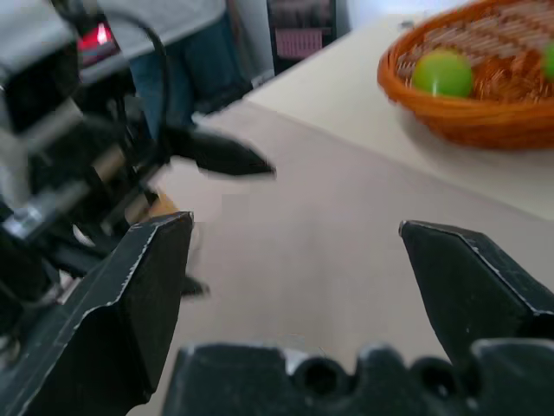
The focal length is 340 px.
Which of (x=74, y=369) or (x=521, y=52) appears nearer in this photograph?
(x=74, y=369)

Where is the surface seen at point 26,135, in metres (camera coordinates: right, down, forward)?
(-0.107, -0.031, 0.147)

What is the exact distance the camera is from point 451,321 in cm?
7.9

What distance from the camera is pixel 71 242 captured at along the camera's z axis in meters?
0.158

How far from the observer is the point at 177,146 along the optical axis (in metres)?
0.211

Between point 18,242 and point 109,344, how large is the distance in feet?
0.378

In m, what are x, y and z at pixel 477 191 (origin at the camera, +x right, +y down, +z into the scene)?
(0.181, -0.013, 0.302)

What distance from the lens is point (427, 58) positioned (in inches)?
14.64

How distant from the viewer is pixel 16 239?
14.4cm

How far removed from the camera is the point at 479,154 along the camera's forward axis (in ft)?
1.078

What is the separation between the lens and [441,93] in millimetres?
360

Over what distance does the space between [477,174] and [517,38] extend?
214mm

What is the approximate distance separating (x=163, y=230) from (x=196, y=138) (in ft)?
0.449

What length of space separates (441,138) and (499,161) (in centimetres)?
6.3

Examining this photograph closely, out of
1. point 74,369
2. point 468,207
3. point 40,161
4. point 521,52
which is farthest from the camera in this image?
point 521,52

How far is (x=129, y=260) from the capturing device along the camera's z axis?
0.067 meters

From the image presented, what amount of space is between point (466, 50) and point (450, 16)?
0.162ft

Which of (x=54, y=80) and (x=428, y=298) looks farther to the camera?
(x=54, y=80)

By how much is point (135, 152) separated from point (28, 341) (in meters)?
0.114

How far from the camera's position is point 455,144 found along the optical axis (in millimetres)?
350

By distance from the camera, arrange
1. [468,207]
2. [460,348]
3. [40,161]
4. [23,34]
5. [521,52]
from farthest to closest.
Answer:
[521,52], [468,207], [40,161], [23,34], [460,348]

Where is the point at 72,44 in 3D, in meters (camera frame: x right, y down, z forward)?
(-0.085, -0.068, 0.143)

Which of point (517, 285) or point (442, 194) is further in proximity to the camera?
point (442, 194)
